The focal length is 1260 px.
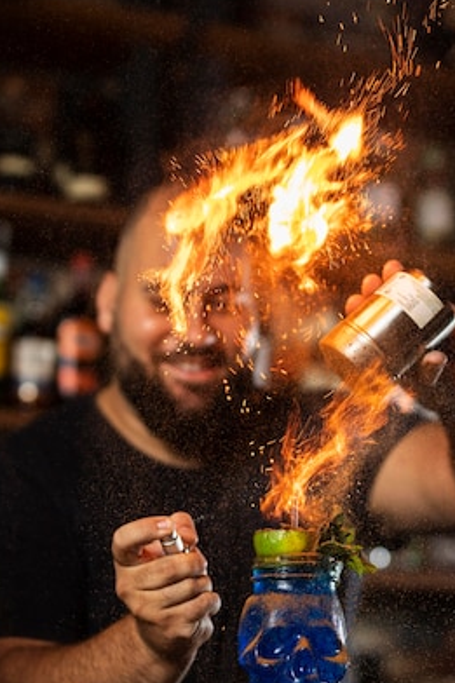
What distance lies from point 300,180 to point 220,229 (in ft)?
0.37

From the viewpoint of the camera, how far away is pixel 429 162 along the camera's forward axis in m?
1.60

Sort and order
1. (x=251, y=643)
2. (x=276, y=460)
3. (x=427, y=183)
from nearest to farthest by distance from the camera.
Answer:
1. (x=251, y=643)
2. (x=276, y=460)
3. (x=427, y=183)

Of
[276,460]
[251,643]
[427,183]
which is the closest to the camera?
[251,643]

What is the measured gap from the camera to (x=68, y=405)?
1645mm

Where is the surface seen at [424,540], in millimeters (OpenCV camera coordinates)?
(241, 244, 1528)

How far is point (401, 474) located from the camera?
1411 mm

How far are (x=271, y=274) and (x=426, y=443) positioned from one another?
263mm

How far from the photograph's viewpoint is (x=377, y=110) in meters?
1.52

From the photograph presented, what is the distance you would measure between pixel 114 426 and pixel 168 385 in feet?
0.29

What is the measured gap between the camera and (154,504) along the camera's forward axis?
4.41 feet

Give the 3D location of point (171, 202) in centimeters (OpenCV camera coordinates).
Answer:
(-7, -16, 150)

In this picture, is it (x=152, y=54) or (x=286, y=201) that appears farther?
(x=152, y=54)

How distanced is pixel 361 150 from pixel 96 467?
1.58 ft

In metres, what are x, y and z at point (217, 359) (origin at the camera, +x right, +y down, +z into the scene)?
(-0.01, 0.02, 1.42)

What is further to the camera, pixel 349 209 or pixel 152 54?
pixel 152 54

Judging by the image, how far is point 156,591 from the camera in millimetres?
1231

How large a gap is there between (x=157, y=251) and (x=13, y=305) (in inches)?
37.6

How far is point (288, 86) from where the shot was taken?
1.54m

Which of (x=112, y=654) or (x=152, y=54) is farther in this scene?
(x=152, y=54)

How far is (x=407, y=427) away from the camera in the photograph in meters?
1.42

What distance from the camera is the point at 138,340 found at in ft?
4.82

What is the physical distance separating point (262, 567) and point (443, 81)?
0.72 meters
